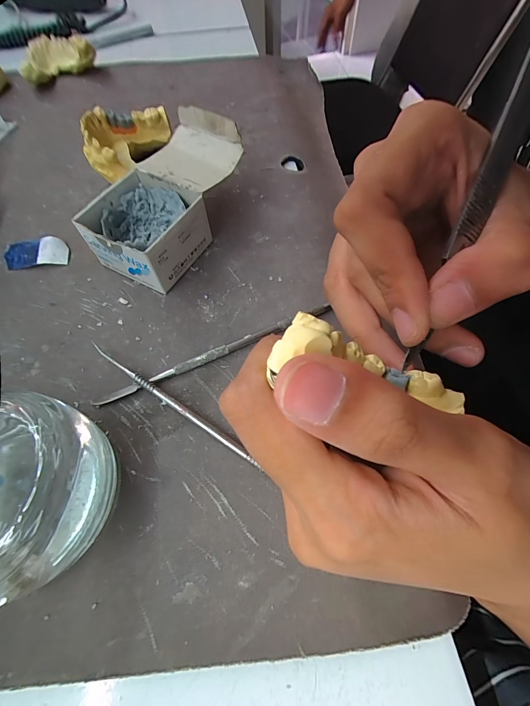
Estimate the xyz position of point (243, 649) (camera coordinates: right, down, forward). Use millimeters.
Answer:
(-8, 108, 113)

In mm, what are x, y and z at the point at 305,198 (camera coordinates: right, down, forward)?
(30, -116, 233)

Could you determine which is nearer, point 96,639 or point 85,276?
point 96,639

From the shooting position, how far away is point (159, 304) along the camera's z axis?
0.19m

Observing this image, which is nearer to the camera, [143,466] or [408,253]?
[408,253]

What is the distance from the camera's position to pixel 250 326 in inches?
7.20

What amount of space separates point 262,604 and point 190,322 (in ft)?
0.46

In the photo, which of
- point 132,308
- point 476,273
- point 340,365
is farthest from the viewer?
point 132,308

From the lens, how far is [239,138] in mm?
197

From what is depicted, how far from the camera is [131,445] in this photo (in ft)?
0.50

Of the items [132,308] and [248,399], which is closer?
[248,399]

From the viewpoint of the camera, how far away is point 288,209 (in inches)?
8.89

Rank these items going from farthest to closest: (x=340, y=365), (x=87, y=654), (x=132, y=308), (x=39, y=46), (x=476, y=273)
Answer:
(x=39, y=46) → (x=132, y=308) → (x=87, y=654) → (x=476, y=273) → (x=340, y=365)

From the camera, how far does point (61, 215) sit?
0.746 ft

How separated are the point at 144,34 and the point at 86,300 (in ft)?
1.23

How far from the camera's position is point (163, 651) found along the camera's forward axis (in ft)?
0.37

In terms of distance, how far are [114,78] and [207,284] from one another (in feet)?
0.95

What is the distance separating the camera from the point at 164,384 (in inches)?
6.59

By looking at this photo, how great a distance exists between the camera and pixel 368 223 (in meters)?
0.09

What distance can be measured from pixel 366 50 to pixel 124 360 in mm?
2755

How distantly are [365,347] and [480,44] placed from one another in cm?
111.3

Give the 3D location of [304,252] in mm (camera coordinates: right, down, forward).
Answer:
(26, -68, 208)

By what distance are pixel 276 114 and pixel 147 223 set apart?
0.17 m
